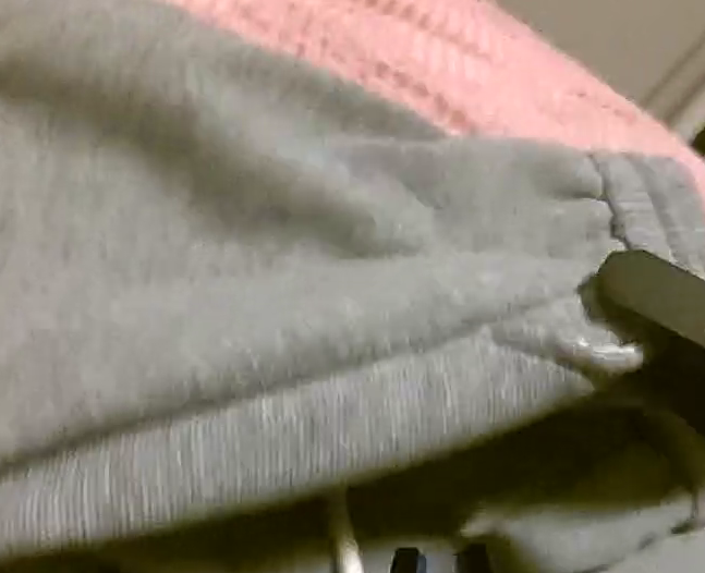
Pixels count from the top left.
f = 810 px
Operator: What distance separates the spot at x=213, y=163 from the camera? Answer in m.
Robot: Roughly 0.253 metres
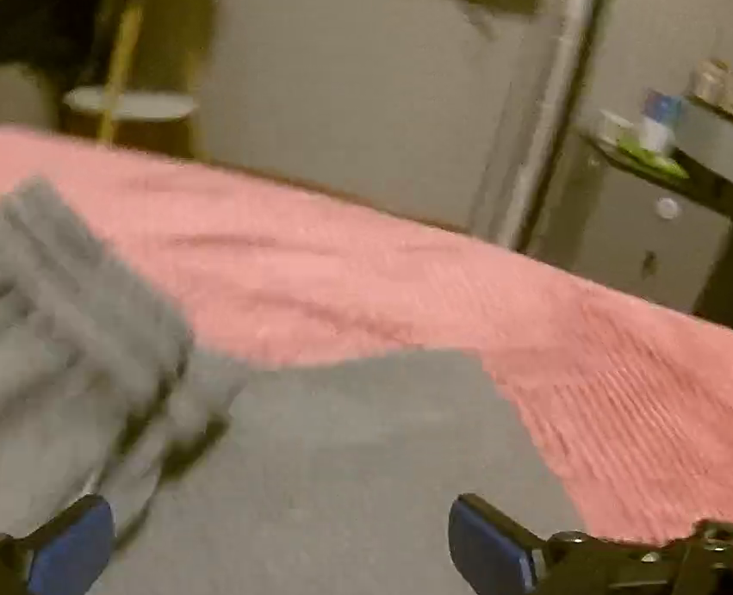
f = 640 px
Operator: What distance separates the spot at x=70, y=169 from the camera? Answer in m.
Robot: Roughly 0.651 metres
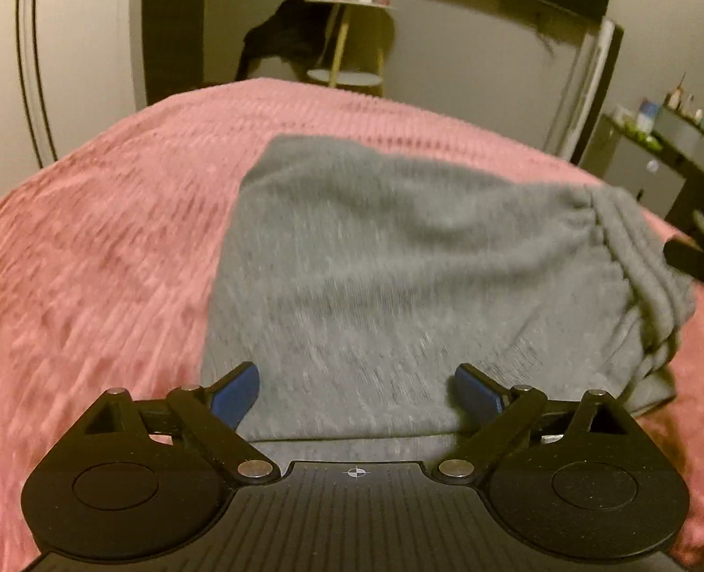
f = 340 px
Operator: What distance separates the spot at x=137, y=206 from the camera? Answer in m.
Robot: Roughly 0.276 metres
